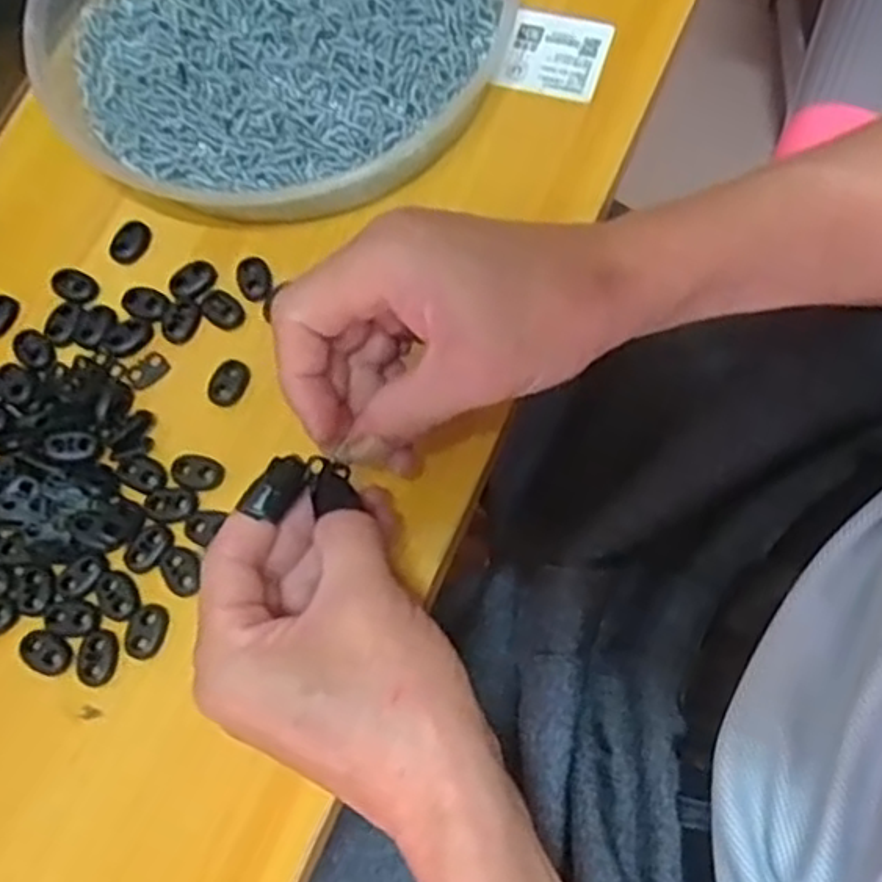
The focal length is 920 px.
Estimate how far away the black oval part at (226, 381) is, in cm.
39.9
